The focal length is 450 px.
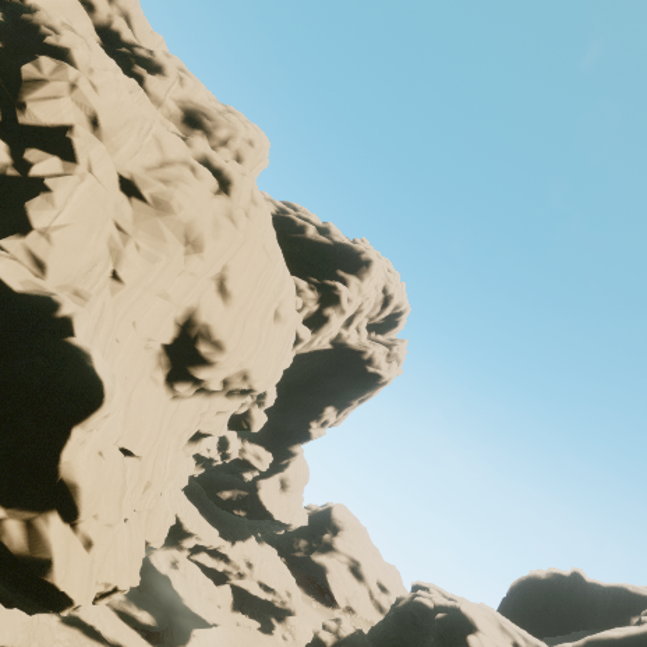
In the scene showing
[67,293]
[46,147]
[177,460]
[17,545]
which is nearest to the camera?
[17,545]

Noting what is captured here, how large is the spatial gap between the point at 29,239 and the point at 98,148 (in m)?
7.75

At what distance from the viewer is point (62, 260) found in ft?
50.1

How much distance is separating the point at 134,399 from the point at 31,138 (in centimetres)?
1116

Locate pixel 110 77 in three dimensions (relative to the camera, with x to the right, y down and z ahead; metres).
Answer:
(-10.69, -12.31, 24.85)

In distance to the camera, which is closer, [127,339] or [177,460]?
[127,339]

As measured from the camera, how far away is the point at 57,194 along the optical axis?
56.4 ft

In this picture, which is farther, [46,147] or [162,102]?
[162,102]

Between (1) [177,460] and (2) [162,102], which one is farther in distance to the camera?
(2) [162,102]

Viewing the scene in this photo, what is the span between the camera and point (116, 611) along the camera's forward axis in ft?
130

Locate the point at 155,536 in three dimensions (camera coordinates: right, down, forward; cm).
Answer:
(-850, 1092, 2246)

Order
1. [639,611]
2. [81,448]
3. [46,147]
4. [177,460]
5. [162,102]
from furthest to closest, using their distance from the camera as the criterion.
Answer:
[639,611] > [162,102] > [177,460] > [46,147] > [81,448]

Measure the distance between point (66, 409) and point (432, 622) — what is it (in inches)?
2128

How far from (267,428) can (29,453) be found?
147 ft

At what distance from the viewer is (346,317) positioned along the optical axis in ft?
166

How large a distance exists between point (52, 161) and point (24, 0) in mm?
16610

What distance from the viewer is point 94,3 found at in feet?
118

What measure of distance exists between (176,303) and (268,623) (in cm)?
5939

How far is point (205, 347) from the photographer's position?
2324cm

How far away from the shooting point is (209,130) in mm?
33969

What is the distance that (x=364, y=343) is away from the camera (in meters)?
55.3

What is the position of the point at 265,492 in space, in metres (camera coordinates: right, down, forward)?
(-7.92, 23.74, 60.64)

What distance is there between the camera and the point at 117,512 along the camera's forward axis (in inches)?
514
